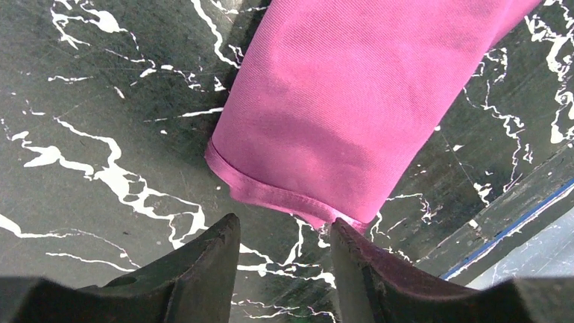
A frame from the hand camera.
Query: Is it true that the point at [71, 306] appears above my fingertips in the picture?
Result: No.
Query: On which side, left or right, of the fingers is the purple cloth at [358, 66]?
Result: Right.
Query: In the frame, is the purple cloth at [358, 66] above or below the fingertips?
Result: Above.
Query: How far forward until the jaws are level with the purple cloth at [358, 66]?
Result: Approximately 27 millimetres.
